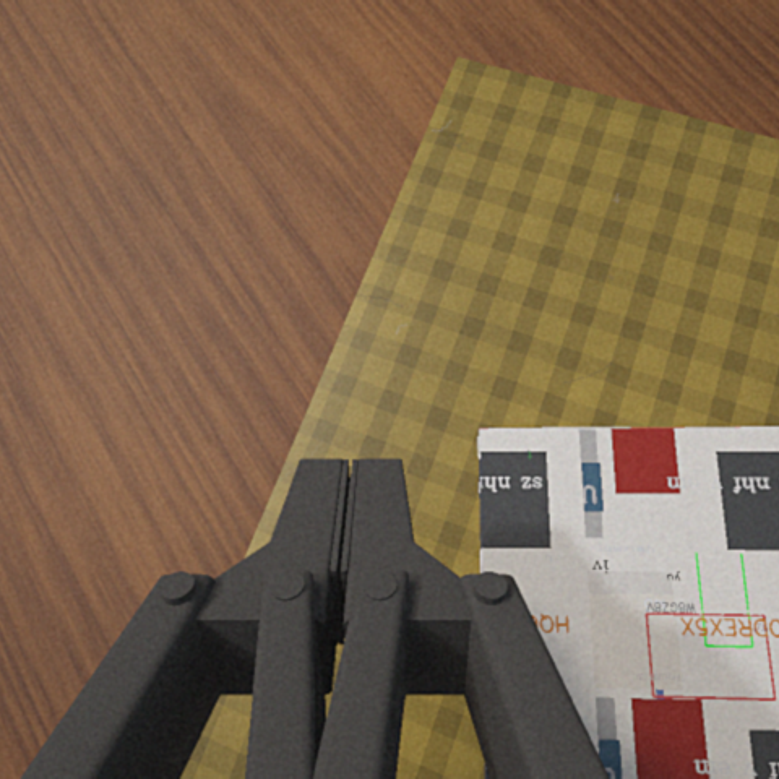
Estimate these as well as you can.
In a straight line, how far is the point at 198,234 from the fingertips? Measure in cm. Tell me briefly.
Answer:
Looks like 12.7 centimetres.
